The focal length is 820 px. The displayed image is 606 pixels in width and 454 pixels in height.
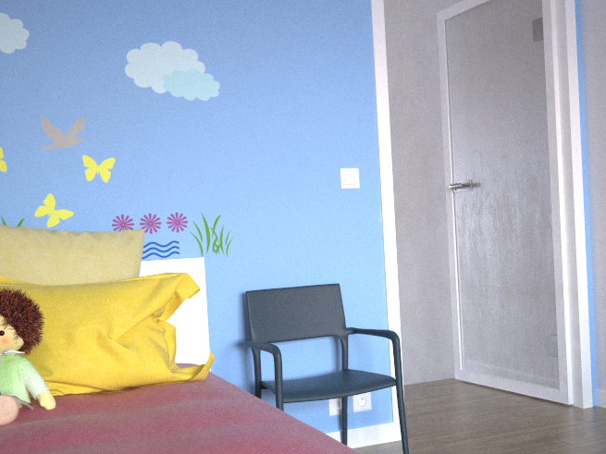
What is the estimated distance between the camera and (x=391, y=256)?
3.35m

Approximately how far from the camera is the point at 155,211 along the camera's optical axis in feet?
9.95

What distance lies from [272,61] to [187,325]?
1.06 meters

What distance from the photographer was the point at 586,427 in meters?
3.32

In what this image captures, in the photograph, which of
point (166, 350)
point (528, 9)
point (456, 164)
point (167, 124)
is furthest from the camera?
point (456, 164)

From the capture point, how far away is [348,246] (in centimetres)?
329

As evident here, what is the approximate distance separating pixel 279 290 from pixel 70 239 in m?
0.82

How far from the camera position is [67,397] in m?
2.18

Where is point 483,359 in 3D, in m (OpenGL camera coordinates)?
(0.97, -0.71, -4.34)

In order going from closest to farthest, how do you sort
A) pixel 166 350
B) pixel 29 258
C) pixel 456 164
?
1. pixel 166 350
2. pixel 29 258
3. pixel 456 164

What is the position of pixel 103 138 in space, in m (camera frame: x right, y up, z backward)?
(-0.70, 0.31, -2.98)

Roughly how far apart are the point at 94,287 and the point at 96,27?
1.08m

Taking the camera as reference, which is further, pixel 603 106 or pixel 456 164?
pixel 456 164

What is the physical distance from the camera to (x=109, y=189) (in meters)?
2.98

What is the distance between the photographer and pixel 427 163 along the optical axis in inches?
202

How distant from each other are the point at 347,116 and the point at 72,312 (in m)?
1.48

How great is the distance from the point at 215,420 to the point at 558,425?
2.05m

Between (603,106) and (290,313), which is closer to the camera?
(290,313)

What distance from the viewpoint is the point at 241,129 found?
315 cm

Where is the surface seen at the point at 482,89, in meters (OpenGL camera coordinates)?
(0.94, 0.72, -4.26)

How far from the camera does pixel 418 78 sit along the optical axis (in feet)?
17.0

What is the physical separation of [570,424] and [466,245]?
1308 millimetres

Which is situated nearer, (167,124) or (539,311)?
(167,124)
